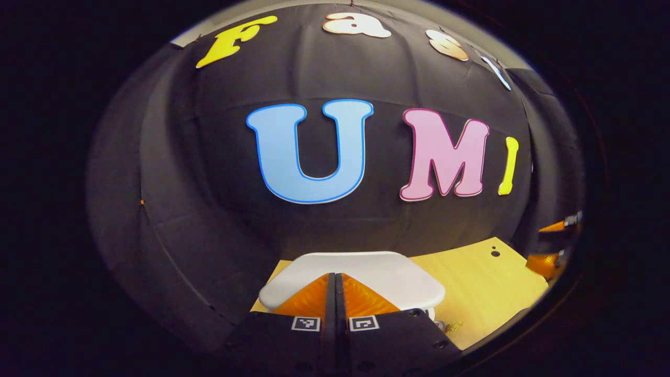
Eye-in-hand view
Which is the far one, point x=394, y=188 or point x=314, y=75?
Point x=394, y=188
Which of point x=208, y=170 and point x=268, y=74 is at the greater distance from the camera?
Point x=208, y=170
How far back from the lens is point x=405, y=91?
34.9 centimetres
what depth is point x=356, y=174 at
43.9 centimetres
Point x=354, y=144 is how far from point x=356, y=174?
9.2 centimetres
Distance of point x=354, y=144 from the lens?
40.3 centimetres
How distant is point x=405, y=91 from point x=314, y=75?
25.0 centimetres
